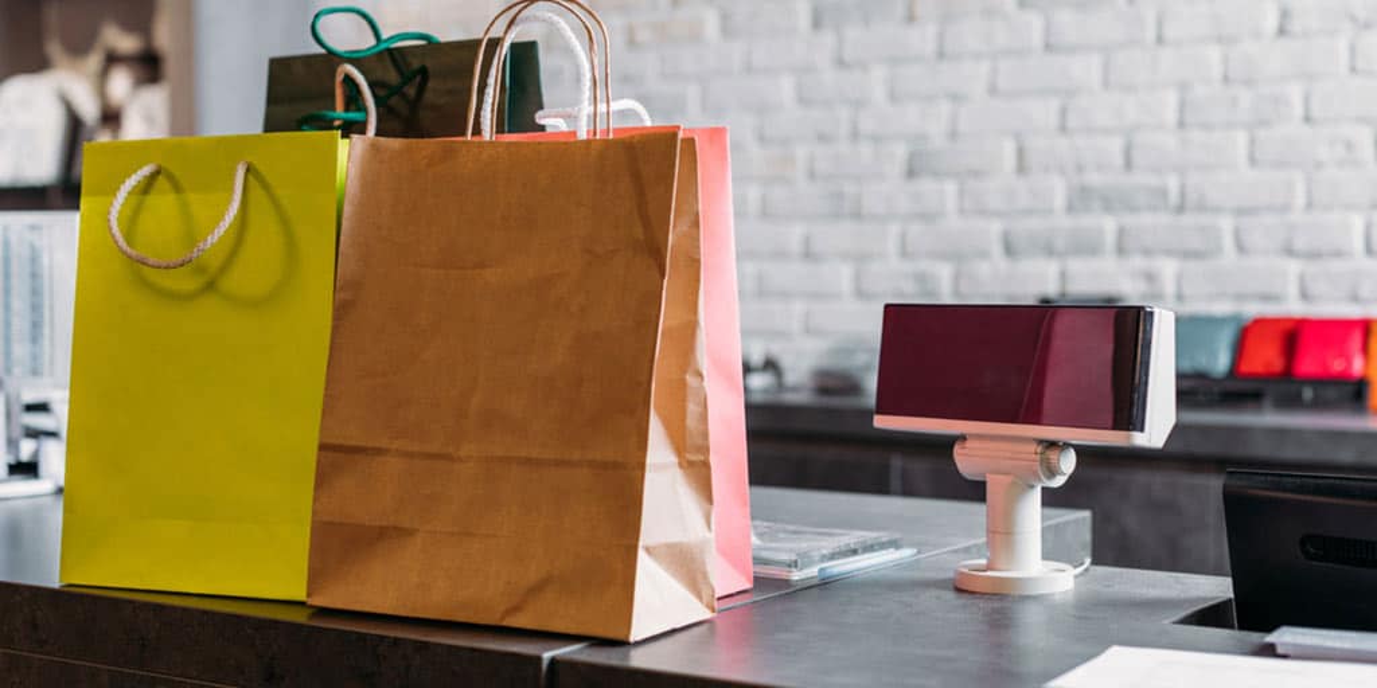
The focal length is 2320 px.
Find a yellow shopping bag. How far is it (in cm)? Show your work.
Location: (202, 359)
Opposite edges: (176, 590), (222, 136)
Size in pixels = √((222 − 176)² + (590 − 136)²) = 456 px
Real size ≈ 33.1 cm
Distance from the camera = focal length × real size / size in pixels = 2320 × 33.1 / 456 = 168.4 cm
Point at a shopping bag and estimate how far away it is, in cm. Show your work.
Location: (515, 393)
Opposite edges: (507, 145), (527, 628)
Size in pixels = √((527 − 507)² + (628 − 145)²) = 483 px
Real size ≈ 32.4 cm
Distance from the camera = focal length × real size / size in pixels = 2320 × 32.4 / 483 = 155.6 cm
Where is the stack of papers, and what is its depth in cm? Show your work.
Location: (819, 551)
Opposite edges: (752, 551), (916, 552)
Size in pixels = √((916 − 752)² + (552 − 551)²) = 164 px
Real size ≈ 12.8 cm
Distance from the camera = focal length × real size / size in pixels = 2320 × 12.8 / 164 = 181.1 cm
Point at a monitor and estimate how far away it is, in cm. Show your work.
Location: (1029, 374)
Opposite edges: (880, 367), (1174, 379)
Size in pixels = √((1174 − 880)² + (379 − 367)²) = 294 px
Real size ≈ 21.3 cm
Distance from the camera = focal length × real size / size in pixels = 2320 × 21.3 / 294 = 168.1 cm
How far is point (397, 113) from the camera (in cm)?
190.2
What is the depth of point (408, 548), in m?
1.571
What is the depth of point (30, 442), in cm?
235.3
